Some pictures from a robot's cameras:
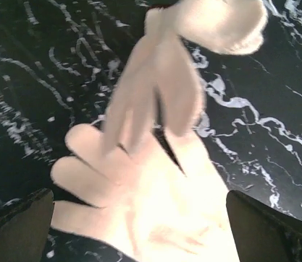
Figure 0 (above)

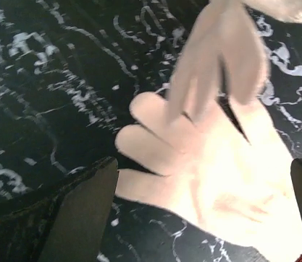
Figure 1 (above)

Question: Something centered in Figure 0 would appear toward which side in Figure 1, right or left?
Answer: right

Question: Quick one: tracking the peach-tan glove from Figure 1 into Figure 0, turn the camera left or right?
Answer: left

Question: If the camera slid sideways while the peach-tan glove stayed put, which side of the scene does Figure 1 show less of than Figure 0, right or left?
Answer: right

